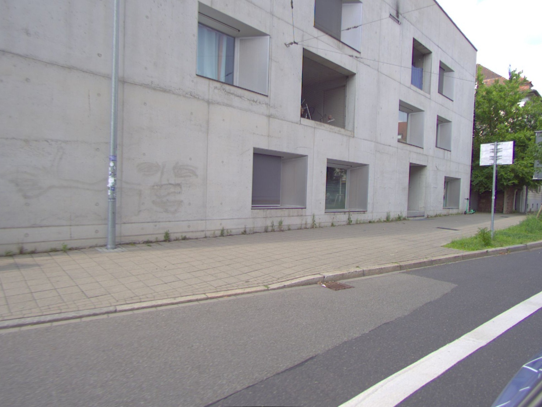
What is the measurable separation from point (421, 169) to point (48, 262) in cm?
1998

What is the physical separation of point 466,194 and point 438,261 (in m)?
19.9

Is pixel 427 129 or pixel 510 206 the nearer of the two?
pixel 427 129

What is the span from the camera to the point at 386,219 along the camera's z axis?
17.0 metres

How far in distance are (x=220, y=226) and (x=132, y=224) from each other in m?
2.63

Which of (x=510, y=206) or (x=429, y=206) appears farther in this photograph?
(x=510, y=206)

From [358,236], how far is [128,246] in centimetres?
696

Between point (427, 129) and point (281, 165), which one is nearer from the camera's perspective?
point (281, 165)

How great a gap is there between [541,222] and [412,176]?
6850mm

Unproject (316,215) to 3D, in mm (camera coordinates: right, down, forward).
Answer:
(1782, 455, 13225)

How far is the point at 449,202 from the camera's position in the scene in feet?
80.3

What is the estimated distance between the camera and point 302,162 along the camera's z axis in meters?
12.6

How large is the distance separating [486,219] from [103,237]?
20.4 m

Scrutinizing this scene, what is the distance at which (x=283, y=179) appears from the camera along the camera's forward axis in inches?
491

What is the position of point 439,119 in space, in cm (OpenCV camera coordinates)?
(1107, -530, 2228)

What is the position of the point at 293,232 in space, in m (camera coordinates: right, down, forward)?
(0.74, 0.92, 11.29)

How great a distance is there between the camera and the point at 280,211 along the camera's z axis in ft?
38.6

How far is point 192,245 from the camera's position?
838 cm

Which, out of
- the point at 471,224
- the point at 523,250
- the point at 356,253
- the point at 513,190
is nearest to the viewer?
the point at 356,253

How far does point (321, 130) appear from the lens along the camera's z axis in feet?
43.2

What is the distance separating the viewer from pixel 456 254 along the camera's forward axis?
8816 mm

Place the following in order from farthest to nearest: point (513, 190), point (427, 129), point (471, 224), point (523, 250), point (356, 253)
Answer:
point (513, 190)
point (427, 129)
point (471, 224)
point (523, 250)
point (356, 253)

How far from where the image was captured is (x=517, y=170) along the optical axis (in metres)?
26.3
